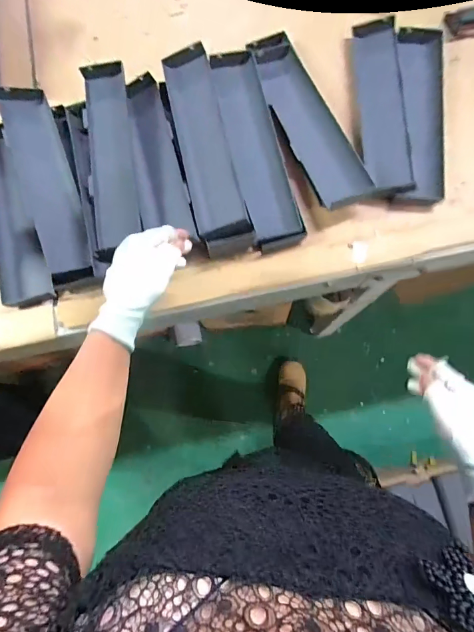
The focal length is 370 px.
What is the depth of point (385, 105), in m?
0.630
